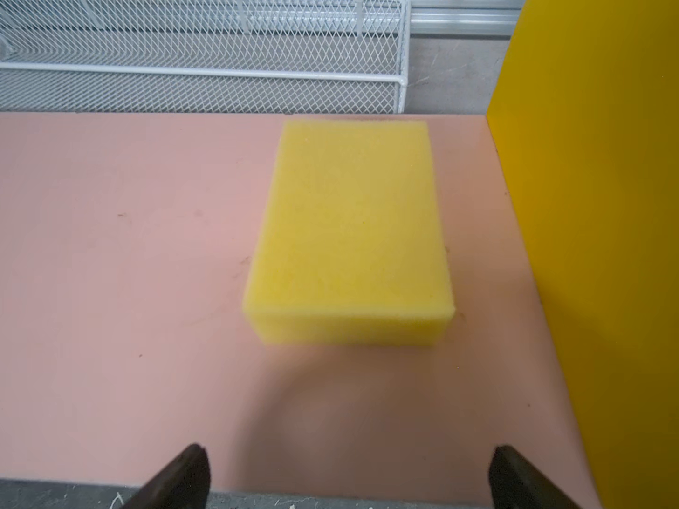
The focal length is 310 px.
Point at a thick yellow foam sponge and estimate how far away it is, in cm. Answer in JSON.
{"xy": [349, 280], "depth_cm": 10.6}
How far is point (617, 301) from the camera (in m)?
0.093
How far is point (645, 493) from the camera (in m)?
0.081
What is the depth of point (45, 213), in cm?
16.4
